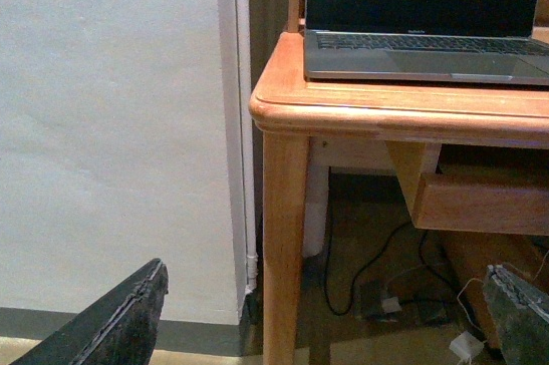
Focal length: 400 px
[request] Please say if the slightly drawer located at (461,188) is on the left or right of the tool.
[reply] In this image, the slightly drawer located at (461,188) sits on the gripper's right.
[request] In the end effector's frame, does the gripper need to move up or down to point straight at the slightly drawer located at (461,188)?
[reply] In the gripper's own frame, the vertical direction toward the slightly drawer located at (461,188) is down.
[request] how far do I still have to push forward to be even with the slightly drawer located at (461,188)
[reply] In the gripper's forward direction, the gap from the tips to the slightly drawer located at (461,188) measures 21.1 cm.
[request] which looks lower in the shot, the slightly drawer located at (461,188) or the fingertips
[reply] The fingertips are lower in the shot.
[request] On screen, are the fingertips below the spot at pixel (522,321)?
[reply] No.
